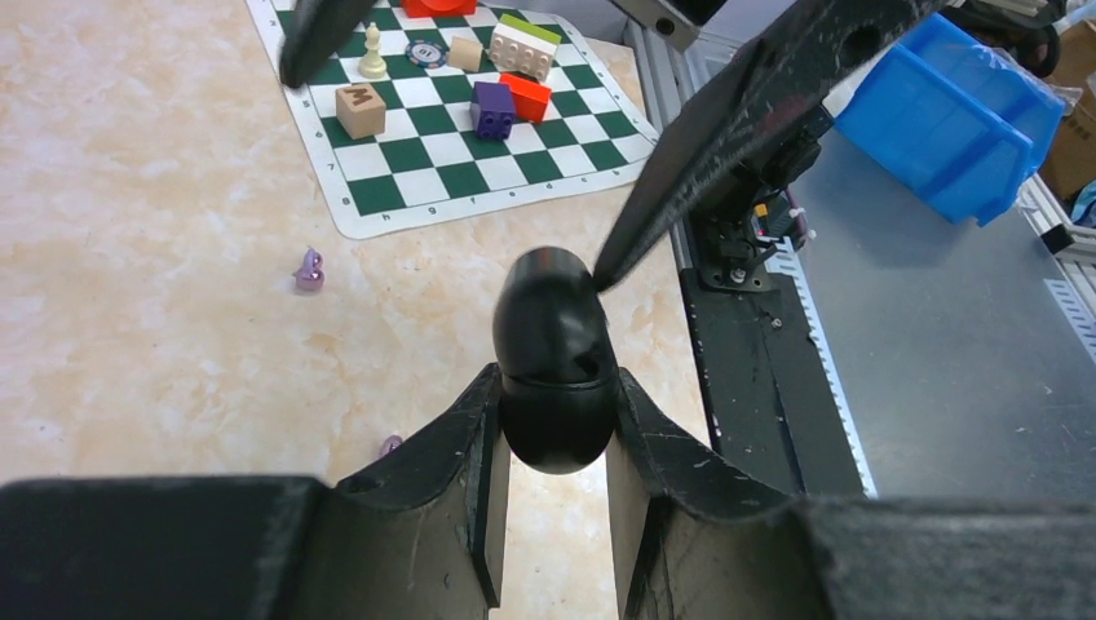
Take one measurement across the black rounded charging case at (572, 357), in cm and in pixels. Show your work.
Real size ≈ 2.2 cm
Edge pixels: (499, 364), (614, 354)
Apparent size = √((614 − 499)² + (364 − 354)²) = 115 px
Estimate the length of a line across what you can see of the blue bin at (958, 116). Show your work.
Real size ≈ 18.4 cm
Edge pixels: (905, 185), (1003, 54)
Apparent size = √((1003 − 905)² + (185 − 54)²) = 164 px
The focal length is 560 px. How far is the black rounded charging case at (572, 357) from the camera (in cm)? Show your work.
Distance from the camera = focal length × real size ÷ apparent size = 560 × 2.2 ÷ 115 = 10.7 cm
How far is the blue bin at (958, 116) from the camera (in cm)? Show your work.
Distance from the camera = focal length × real size ÷ apparent size = 560 × 18.4 ÷ 164 = 62.8 cm
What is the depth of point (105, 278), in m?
0.35
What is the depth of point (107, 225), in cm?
37.0
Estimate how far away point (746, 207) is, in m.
0.50
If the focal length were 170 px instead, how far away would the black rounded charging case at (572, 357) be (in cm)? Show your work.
Distance from the camera = focal length × real size ÷ apparent size = 170 × 2.2 ÷ 115 = 3.3 cm
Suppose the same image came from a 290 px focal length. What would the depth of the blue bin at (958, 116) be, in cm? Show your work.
Distance from the camera = focal length × real size ÷ apparent size = 290 × 18.4 ÷ 164 = 32.5 cm
